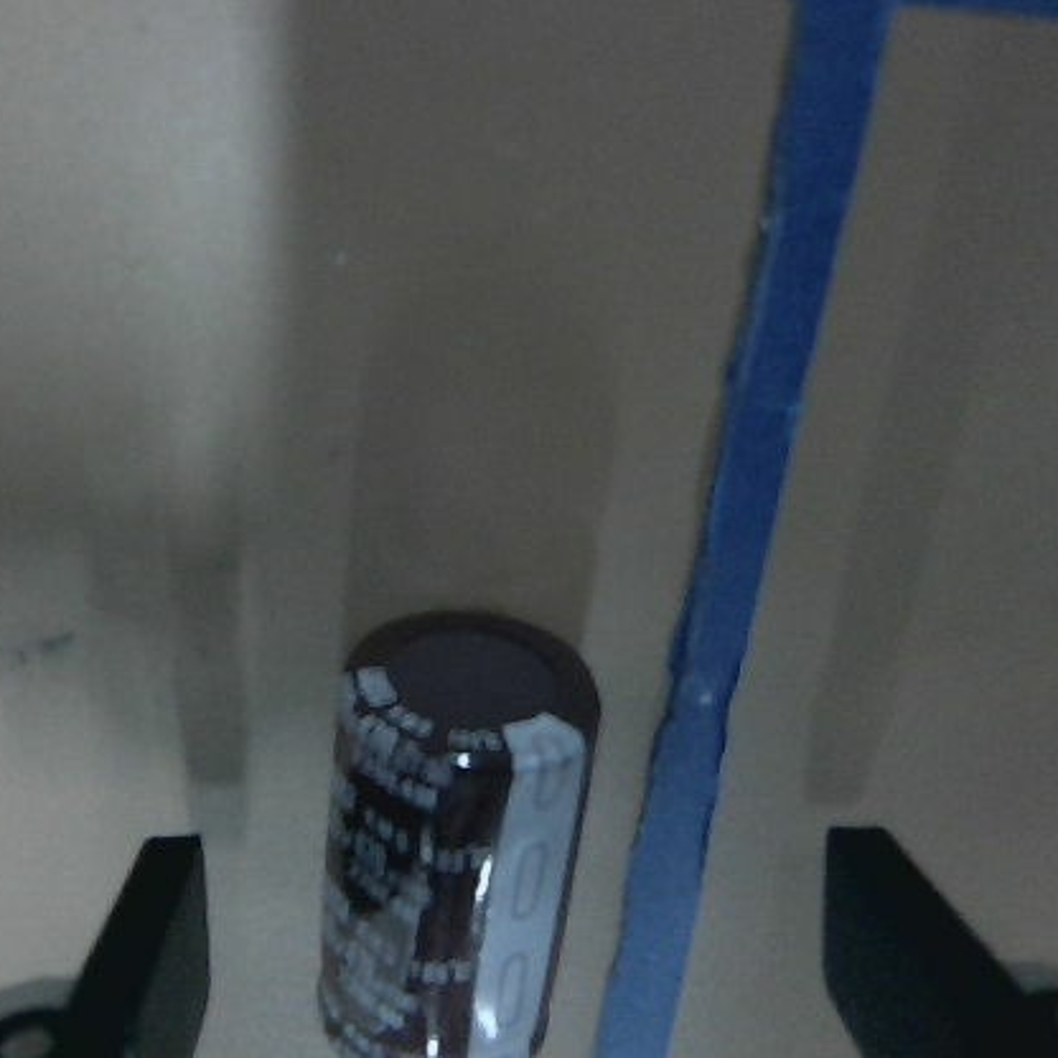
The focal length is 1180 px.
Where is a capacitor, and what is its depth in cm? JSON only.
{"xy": [469, 713], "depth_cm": 12.9}
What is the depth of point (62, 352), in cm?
13.7
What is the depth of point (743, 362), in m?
0.14
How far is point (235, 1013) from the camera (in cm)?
17.8
